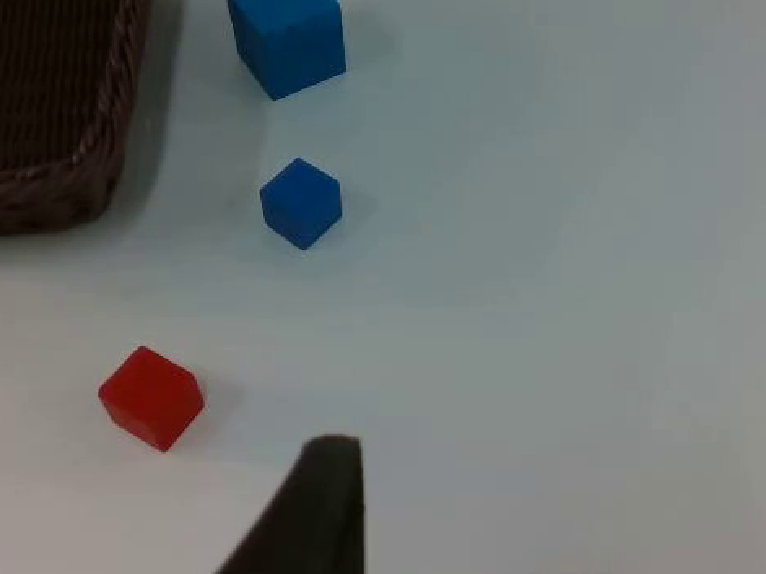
Input: Asked to hand over the right-hand one of the two as seen in the picture, which would you give, the red cube located at (150, 395) or the small blue cube located at (303, 204)?
Output: the small blue cube
Input: For someone standing behind the camera and facing the same way, is the red cube located at (150, 395) to their right or left of the small blue cube located at (303, 204)?
Output: left
Input: Turn the image a quarter turn anticlockwise: which of the small blue cube located at (303, 204) or the red cube located at (150, 395) is then nearer the right-hand edge?
Output: the red cube
Input: If you slide a card upward over the picture from the bottom, which of the large blue cube located at (285, 30) or the small blue cube located at (303, 204) disappears sooner?
Output: the small blue cube
